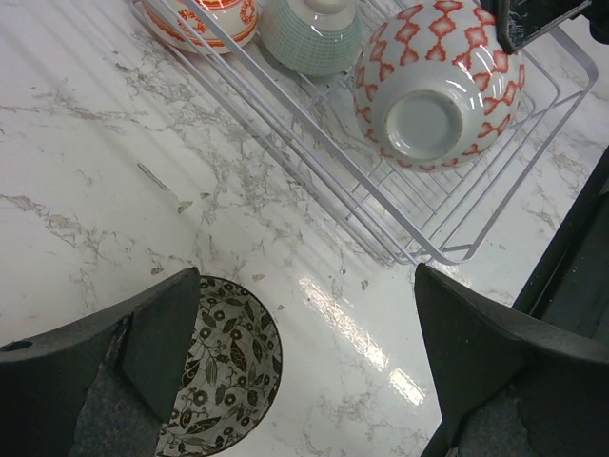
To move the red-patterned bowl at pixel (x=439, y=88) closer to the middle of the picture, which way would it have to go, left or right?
Left.
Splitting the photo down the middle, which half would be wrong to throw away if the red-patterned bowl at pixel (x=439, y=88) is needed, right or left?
Right.
